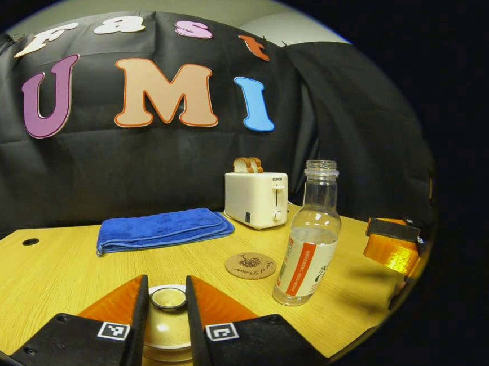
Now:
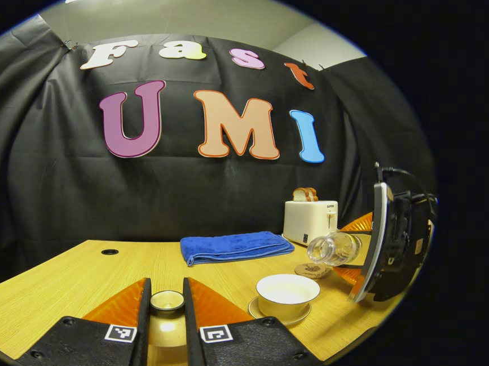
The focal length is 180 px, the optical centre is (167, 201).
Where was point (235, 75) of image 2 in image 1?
[173, 43]
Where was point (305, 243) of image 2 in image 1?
[249, 224]
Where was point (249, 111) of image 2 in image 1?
[182, 76]
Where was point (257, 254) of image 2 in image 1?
[183, 238]
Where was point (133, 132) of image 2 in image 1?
[49, 111]
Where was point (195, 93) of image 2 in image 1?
[118, 62]
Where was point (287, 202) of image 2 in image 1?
[226, 175]
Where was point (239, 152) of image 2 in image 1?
[166, 119]
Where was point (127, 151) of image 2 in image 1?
[42, 131]
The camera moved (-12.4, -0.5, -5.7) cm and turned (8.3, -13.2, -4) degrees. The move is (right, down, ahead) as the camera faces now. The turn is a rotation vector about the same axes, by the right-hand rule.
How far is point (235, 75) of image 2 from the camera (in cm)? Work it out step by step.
Same point in image 1: (173, 43)
Lens distortion: too large to triangulate
Estimated depth ≈ 56.3 cm
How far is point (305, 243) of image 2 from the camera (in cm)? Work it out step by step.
Same point in image 1: (249, 224)
Lens distortion: too large to triangulate
Estimated depth ≈ 42.5 cm
